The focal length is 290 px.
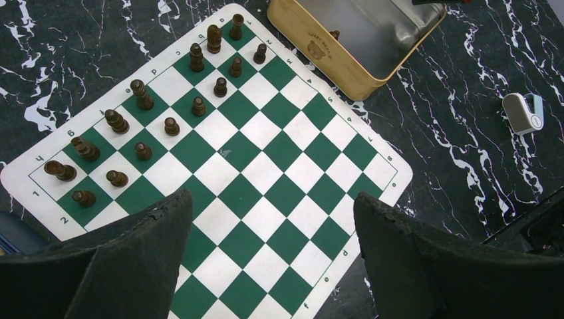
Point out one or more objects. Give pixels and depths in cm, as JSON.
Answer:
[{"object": "board", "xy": [265, 173], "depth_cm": 33.5}]

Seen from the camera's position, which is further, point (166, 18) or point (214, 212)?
point (166, 18)

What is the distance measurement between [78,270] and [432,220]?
1.324 ft

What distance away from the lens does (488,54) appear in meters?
0.473

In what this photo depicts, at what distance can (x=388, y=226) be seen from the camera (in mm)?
103

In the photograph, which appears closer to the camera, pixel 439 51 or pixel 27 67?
pixel 27 67

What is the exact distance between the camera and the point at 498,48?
0.482 metres

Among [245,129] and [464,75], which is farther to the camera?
[464,75]

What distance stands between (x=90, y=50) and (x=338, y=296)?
1.296ft

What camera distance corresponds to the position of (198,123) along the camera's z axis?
1.082ft

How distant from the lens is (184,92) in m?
0.335

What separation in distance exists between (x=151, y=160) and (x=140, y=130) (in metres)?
0.036

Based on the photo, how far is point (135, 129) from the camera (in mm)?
312

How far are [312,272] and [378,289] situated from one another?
0.731 feet

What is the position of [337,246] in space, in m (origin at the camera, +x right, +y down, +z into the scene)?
(0.071, 0.099, 0.336)

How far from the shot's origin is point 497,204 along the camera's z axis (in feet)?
1.339

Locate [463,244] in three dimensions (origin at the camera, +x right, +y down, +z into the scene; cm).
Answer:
(5.2, 2.3, 8.0)

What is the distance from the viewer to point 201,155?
32.3 cm
